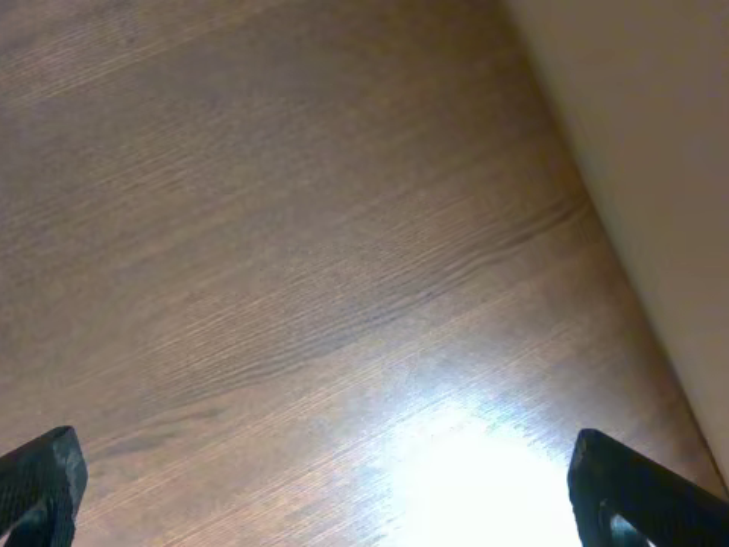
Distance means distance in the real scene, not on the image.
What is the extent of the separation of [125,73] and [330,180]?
0.181 metres

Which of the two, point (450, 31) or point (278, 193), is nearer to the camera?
point (278, 193)

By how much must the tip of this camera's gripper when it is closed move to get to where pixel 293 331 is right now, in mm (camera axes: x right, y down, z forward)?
(-50, 12, 299)

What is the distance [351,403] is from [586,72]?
32.9cm

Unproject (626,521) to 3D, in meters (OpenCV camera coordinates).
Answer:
(0.042, 0.040, 0.082)

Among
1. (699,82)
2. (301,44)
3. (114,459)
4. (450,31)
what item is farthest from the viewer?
(450,31)

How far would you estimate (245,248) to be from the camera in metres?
0.387

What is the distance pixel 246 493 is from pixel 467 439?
0.614ft

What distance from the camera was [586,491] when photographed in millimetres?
92

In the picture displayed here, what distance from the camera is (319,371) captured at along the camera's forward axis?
0.398 m

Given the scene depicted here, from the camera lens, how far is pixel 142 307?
0.367m

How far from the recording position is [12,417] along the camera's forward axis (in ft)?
1.123

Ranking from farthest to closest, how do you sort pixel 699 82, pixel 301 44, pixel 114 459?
pixel 301 44, pixel 114 459, pixel 699 82

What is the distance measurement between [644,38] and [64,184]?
0.432 m

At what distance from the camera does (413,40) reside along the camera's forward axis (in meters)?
0.427

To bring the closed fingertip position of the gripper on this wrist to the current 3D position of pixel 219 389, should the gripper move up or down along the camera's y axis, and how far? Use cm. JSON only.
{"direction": "down", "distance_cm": 5.6}

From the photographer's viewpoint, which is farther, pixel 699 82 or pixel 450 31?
pixel 450 31

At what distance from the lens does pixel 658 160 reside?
1.272 ft

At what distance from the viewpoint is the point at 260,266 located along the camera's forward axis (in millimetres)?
389

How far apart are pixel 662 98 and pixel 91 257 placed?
17.00 inches

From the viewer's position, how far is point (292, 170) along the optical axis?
398mm

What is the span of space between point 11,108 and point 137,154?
0.097 m

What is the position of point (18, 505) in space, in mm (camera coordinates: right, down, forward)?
(-53, 36, 71)

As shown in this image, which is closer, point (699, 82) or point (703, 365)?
point (699, 82)

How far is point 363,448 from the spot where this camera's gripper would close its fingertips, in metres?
0.329

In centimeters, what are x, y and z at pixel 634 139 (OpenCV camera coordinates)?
(20.9, -10.5, 39.8)

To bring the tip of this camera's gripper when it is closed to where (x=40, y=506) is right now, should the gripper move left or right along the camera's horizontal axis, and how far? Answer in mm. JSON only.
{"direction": "left", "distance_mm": 46}
